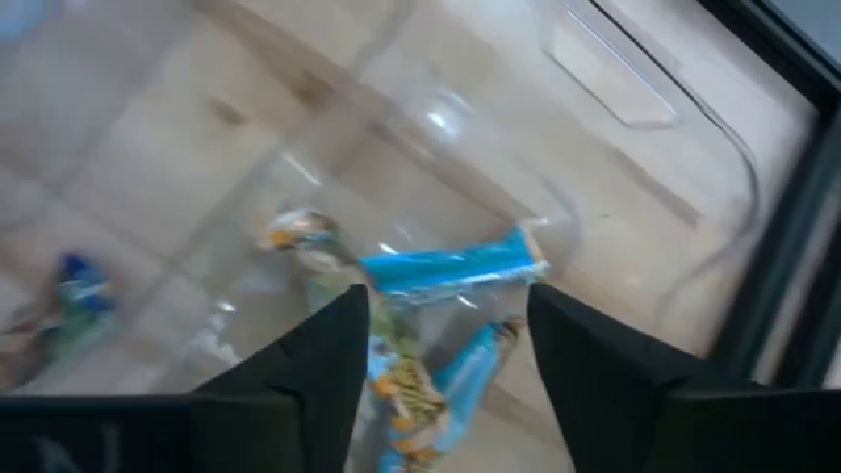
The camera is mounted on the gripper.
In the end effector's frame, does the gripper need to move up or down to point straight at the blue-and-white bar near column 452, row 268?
down
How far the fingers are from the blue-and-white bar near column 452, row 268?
roughly 116 mm
